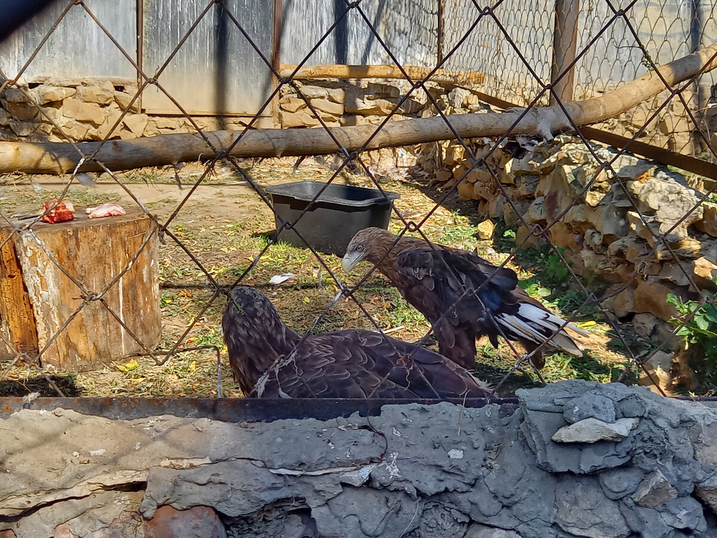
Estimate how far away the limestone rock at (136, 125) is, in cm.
871.1
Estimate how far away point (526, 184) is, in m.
6.172
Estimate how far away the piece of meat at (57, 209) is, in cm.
359.2
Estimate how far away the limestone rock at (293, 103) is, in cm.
936.7
